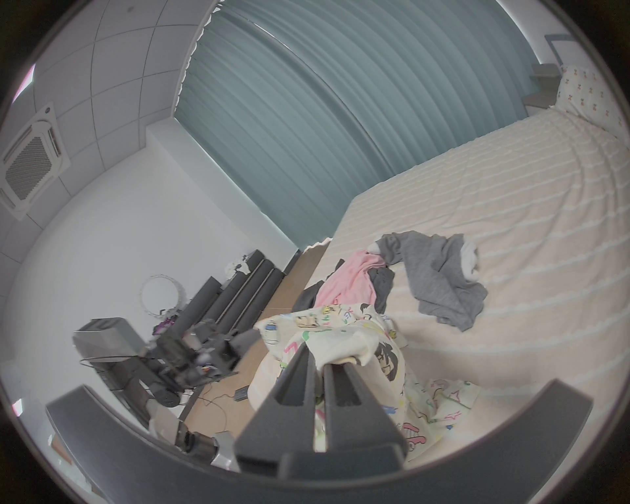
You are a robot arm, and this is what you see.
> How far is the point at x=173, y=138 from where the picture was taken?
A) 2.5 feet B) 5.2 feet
B
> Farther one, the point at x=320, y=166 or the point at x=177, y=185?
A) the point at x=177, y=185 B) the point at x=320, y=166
A
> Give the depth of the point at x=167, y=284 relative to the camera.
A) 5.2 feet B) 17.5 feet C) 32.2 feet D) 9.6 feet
A
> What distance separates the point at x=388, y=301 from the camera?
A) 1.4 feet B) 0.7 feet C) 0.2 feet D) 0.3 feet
A
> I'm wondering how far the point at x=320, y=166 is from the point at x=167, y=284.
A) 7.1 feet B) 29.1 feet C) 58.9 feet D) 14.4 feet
A
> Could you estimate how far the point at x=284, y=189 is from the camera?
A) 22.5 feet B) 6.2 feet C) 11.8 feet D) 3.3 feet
B
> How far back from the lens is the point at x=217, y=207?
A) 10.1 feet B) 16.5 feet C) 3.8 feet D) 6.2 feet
D
